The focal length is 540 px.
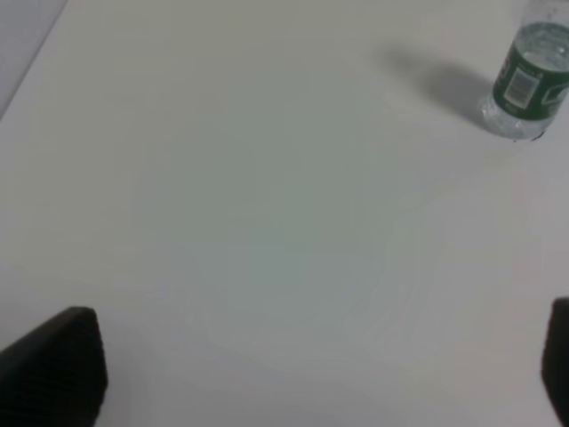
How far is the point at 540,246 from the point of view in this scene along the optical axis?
16.37 inches

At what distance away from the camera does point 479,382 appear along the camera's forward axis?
346mm

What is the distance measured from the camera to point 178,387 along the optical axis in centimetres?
33.9

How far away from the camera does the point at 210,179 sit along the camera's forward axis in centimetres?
45.3

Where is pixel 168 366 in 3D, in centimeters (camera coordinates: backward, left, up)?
(-34.8, 7.4, -10.0)

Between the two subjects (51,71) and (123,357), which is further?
(51,71)

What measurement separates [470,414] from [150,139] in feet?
1.094

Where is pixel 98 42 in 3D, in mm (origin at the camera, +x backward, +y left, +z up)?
(-566, 192, 174)

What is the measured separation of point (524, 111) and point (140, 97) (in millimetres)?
344

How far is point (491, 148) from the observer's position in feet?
1.587

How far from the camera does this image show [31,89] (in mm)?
521

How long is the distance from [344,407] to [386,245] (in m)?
0.130

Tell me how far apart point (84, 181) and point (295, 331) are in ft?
0.718

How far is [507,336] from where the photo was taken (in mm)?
367

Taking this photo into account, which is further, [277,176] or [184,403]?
[277,176]

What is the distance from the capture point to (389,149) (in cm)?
47.9

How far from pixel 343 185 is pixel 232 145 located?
0.347 ft

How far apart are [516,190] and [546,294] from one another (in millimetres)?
99

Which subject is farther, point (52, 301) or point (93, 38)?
point (93, 38)

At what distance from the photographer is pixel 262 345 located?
0.359 meters

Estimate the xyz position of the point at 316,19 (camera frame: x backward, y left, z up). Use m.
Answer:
(-0.600, -0.037, 0.211)
